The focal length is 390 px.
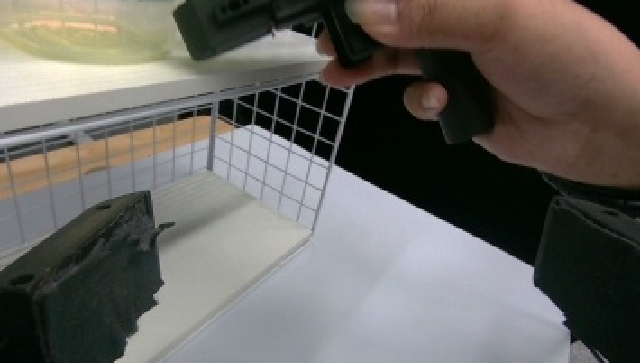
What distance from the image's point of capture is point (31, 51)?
0.162 metres

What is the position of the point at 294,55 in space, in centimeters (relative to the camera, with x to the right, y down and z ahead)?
(-1.8, -8.8, 27.4)

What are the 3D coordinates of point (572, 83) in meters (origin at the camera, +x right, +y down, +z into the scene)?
(0.100, -0.038, 0.158)

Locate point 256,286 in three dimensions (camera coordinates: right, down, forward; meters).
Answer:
(-0.057, 0.093, 0.344)

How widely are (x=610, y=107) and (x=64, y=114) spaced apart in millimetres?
209

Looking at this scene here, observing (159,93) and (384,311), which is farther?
(384,311)

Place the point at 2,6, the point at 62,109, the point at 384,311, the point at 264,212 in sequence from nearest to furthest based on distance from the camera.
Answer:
the point at 62,109 < the point at 2,6 < the point at 384,311 < the point at 264,212

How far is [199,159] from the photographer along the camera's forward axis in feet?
1.592

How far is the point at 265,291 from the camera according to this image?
34.3cm

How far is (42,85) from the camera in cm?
13.7

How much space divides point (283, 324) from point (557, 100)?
0.823ft

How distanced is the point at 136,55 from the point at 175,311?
190 millimetres

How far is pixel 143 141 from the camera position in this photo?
20.42 inches

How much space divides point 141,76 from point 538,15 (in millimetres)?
161

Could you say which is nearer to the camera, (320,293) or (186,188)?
(320,293)

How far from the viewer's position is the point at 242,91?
0.717ft

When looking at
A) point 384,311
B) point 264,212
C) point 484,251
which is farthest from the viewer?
point 484,251

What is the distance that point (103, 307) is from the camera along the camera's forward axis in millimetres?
68

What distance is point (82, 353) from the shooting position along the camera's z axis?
0.204 ft

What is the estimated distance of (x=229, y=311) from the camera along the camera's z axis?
31.5 cm

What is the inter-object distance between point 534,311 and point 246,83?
0.376 meters

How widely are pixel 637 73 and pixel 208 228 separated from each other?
0.330 m

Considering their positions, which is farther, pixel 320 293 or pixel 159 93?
pixel 320 293
